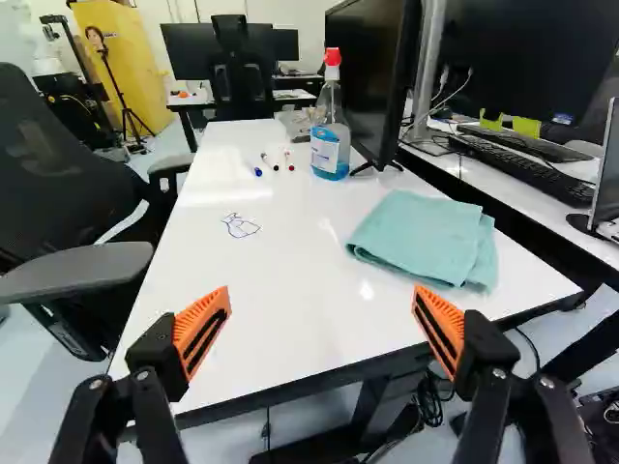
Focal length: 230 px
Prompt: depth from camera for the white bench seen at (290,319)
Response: About 27.8 cm.

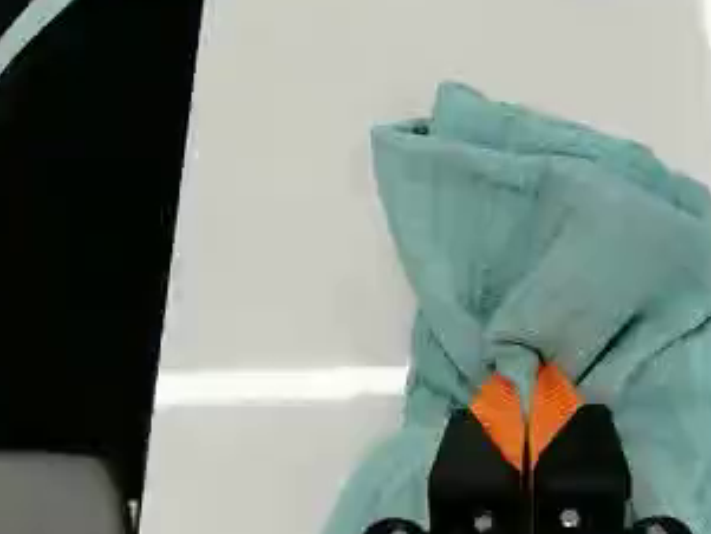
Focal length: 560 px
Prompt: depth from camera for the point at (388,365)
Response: About 22.6 cm.

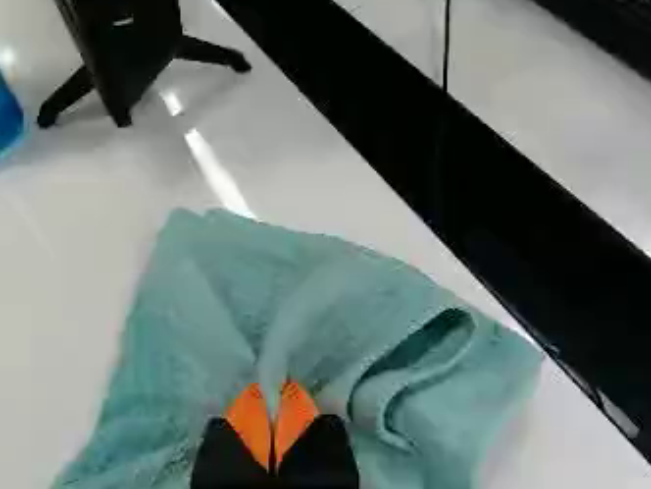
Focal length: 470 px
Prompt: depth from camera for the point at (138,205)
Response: About 27.7 cm.

